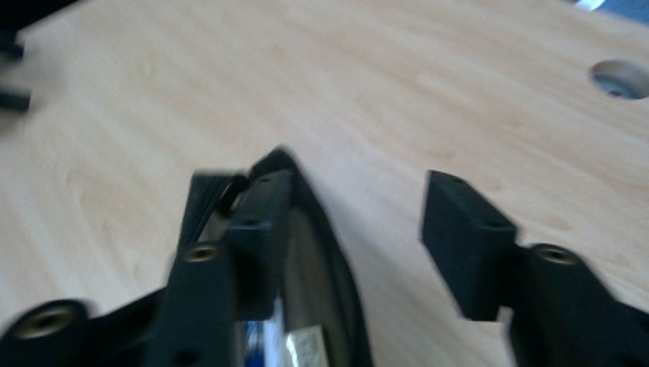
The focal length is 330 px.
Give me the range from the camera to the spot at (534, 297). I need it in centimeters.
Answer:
6.2 centimeters
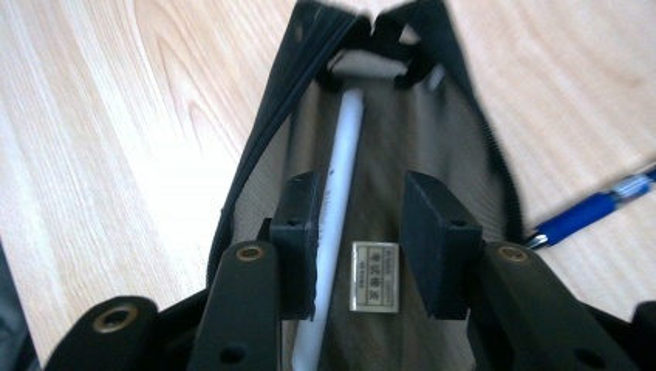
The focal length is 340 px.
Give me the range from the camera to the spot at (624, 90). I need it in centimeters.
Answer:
18.6 centimeters
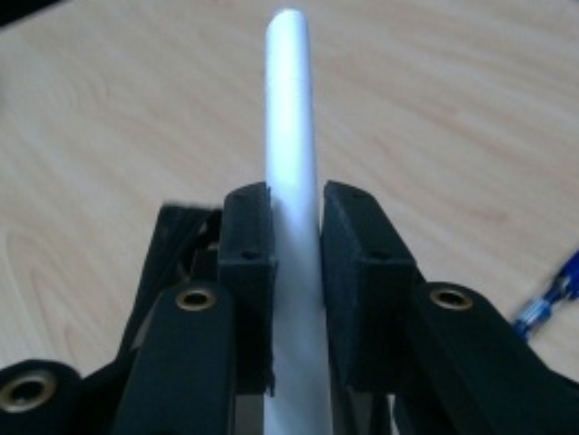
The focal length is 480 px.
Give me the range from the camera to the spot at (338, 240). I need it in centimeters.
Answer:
8.8 centimeters
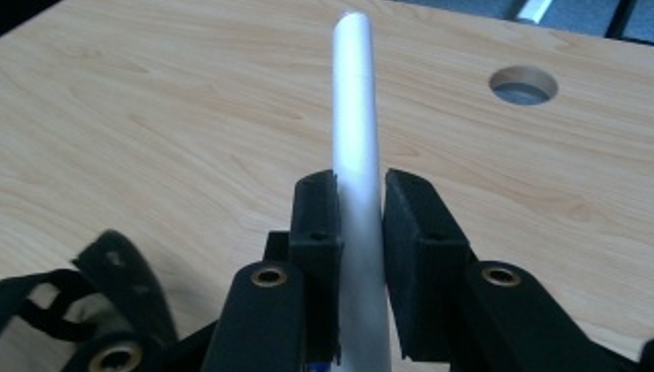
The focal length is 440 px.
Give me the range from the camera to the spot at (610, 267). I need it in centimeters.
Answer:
24.0 centimeters
